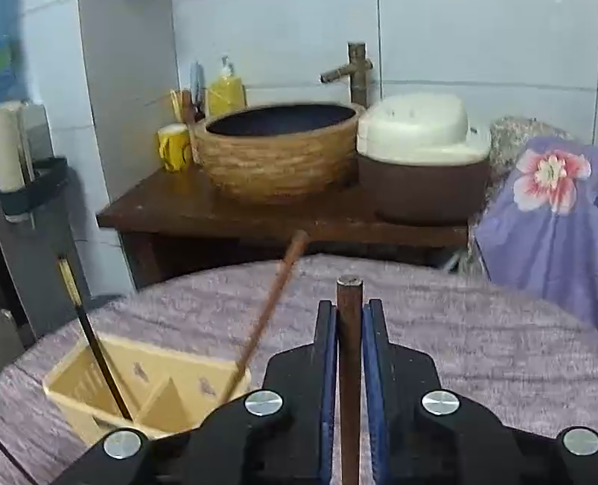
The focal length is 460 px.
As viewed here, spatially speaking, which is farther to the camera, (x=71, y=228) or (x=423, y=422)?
(x=71, y=228)

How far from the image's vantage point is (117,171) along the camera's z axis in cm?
104.2

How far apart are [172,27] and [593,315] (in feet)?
4.139

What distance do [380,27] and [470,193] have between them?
57.0cm

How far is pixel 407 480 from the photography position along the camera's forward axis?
0.065 metres

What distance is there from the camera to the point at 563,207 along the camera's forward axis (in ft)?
2.189

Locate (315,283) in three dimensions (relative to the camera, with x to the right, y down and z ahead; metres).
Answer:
(0.023, 0.057, 0.648)

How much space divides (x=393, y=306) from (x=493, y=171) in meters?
0.401

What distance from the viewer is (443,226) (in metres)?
0.769

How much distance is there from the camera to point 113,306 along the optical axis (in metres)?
0.632

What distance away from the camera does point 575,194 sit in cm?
65.9

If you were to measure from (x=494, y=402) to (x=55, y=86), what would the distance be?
3.466 feet

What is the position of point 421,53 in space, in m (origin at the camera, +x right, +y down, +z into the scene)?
(0.305, -0.479, 1.061)

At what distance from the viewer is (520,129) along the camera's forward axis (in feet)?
2.985

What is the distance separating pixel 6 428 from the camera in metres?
0.419

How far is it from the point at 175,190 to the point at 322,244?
15.90 inches

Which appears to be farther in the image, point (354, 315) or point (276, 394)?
point (354, 315)

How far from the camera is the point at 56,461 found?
38.7cm

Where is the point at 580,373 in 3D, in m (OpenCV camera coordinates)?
(0.295, 0.149, 0.410)

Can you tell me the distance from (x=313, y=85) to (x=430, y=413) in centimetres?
118.7

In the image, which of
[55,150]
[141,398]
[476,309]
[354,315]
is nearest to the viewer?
[354,315]

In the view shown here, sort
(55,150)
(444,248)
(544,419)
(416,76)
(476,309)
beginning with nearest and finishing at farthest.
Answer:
(544,419) < (476,309) < (444,248) < (55,150) < (416,76)

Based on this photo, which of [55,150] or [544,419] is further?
[55,150]
